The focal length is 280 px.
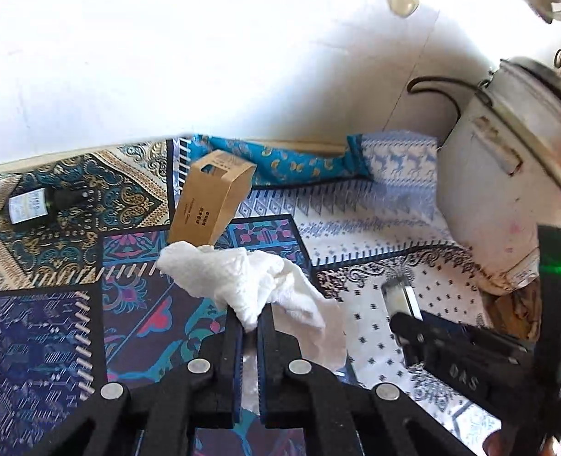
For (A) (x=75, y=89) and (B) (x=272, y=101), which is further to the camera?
(B) (x=272, y=101)

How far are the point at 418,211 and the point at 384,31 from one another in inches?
7.62

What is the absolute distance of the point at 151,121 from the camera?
0.240 metres

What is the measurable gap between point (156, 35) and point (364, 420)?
0.274 meters

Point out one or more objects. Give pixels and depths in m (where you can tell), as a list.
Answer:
- large white rice cooker [525,166]
- crumpled white paper towel [246,282]
- brown cardboard box [211,209]: 0.225 m
- dark bottle [44,205]: 0.191 m
- patchwork patterned cloth [21,335]: 0.143 m

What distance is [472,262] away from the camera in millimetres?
284

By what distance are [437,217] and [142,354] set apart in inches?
11.08

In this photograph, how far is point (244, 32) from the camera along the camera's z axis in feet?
0.669

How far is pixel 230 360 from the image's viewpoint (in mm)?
78

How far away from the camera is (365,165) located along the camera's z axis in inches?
11.30

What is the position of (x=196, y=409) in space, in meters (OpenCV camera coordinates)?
(-0.021, 0.048, 0.060)

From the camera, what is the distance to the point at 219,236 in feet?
0.811

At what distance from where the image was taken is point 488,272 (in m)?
0.275

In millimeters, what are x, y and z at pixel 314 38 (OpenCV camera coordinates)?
(37, -181, 225)

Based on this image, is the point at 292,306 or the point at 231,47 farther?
the point at 231,47

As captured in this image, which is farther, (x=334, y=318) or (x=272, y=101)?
(x=272, y=101)

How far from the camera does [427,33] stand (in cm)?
23.8

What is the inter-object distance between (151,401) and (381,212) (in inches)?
11.84
